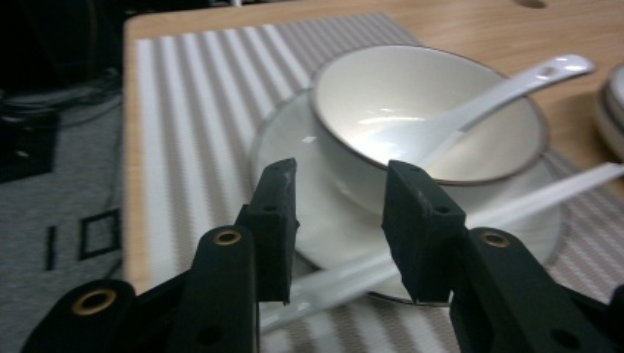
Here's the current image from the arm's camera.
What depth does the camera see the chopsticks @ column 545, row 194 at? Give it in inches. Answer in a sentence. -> Along the camera's viewing axis, the chopsticks @ column 545, row 194 is 6.8 inches out.
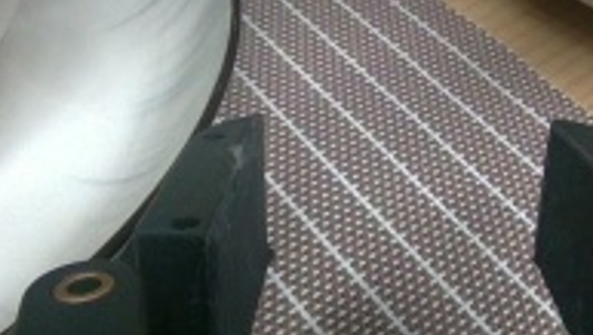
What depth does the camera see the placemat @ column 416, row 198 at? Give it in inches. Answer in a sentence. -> Along the camera's viewing axis, the placemat @ column 416, row 198 is 5.6 inches out.
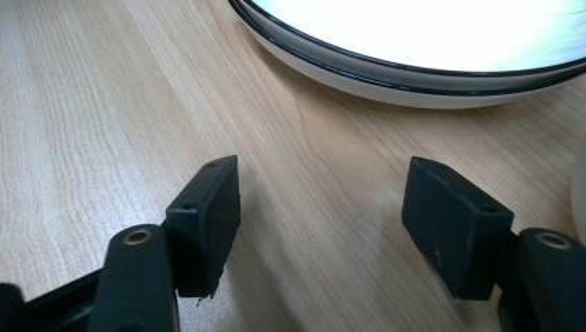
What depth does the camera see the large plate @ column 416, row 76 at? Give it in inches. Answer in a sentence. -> Along the camera's viewing axis, the large plate @ column 416, row 76 is 3.5 inches out.
